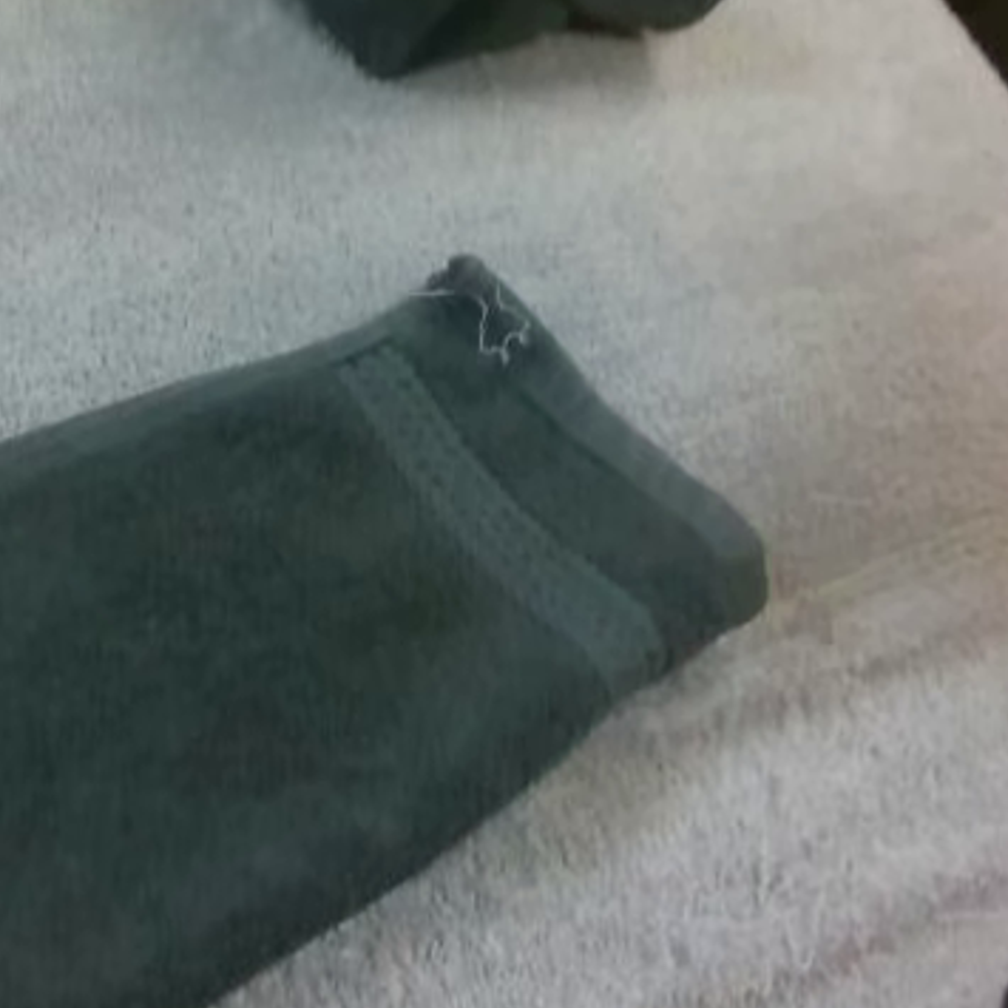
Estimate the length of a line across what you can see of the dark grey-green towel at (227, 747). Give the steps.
True size ≈ 14.2 cm
Opposite edges: (32, 434), (336, 921)
Apparent size = √((336 - 32)² + (921 - 434)²) = 574 px
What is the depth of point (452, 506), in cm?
47.3
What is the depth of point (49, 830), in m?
0.383
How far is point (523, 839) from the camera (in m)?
0.437
